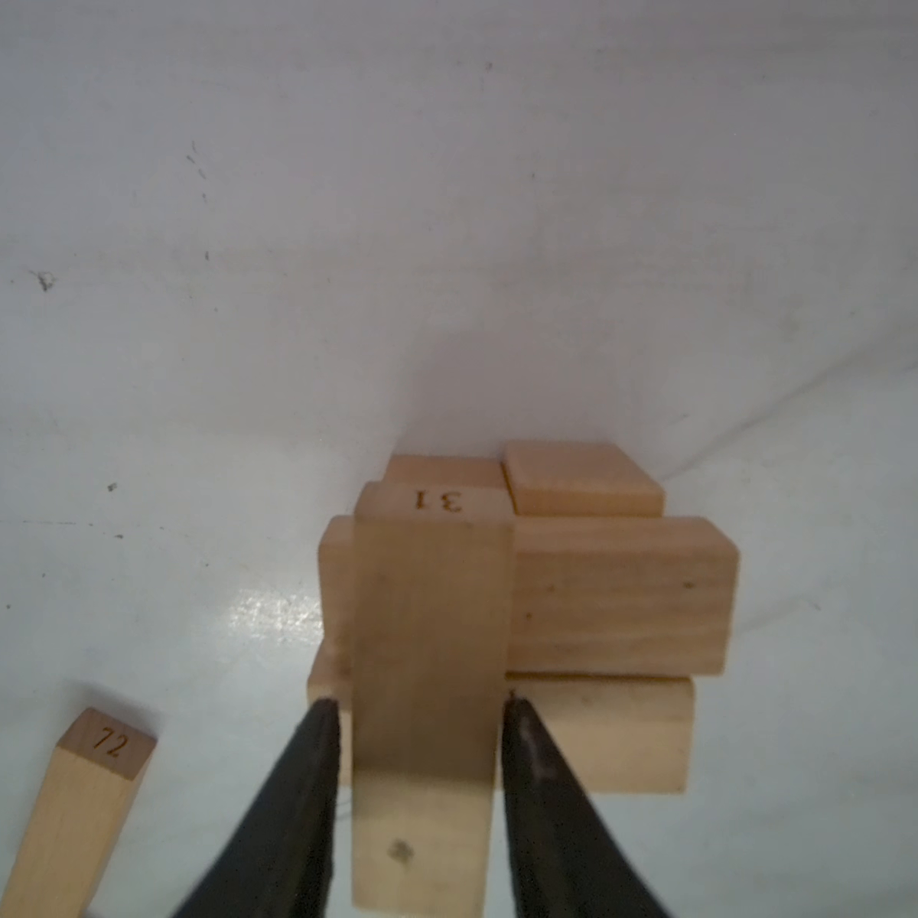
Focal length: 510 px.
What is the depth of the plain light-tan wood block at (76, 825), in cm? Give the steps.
Physical span ~ 2.6 cm
Edge pixels: (33, 808), (115, 840)
Span in the image = sqrt((115 - 33)**2 + (840 - 808)**2) = 88 px
Distance = focal length * physical span / span in the image = 510 * 2.6 / 88 = 15.1 cm
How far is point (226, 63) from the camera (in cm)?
11.6
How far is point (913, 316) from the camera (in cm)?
11.9
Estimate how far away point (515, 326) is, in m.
0.125
